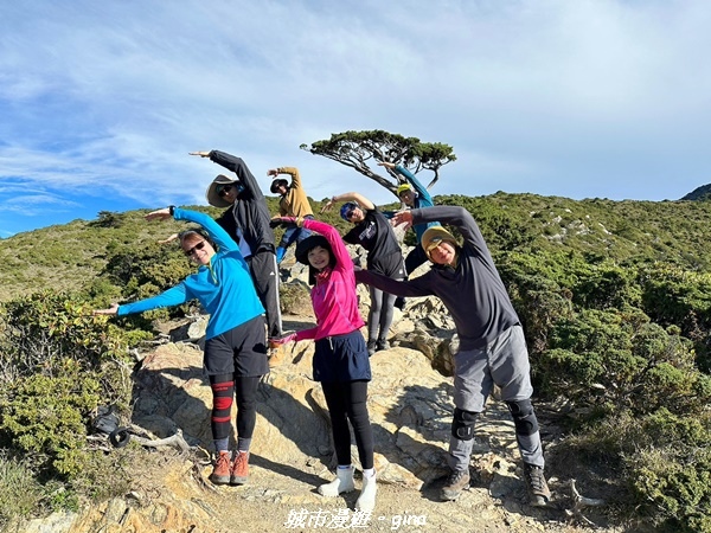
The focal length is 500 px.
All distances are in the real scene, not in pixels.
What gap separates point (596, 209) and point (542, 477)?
29.8 metres

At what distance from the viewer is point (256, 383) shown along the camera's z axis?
385 centimetres

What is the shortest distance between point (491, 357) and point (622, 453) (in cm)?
131

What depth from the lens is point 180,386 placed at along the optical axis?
16.3 ft

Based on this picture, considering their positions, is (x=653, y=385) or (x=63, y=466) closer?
(x=63, y=466)

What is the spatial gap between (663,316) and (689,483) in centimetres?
345

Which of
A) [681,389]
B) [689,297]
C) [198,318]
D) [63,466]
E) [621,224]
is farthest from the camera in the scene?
[621,224]

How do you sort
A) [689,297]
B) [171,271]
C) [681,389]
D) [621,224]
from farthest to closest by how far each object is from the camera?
[621,224]
[171,271]
[689,297]
[681,389]

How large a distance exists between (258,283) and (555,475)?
2971 millimetres

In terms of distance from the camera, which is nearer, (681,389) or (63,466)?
(63,466)

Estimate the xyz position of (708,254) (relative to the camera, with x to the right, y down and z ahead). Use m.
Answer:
(15.94, -0.56, 22.81)

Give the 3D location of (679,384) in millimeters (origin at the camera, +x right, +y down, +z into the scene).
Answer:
(2597, 945, 4043)

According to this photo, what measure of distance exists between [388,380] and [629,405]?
2164 mm

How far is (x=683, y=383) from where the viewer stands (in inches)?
159

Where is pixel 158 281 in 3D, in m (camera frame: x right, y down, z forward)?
(-3.45, 0.26, 8.83)

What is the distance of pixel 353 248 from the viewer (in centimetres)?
1280

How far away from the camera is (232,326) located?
12.2 ft

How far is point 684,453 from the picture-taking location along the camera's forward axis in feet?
11.6

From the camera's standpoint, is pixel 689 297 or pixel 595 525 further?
pixel 689 297

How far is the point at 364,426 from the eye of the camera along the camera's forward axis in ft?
11.5

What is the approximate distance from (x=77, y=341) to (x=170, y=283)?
4.49m

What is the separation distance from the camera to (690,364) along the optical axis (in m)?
4.47

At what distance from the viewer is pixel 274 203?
32.3 meters
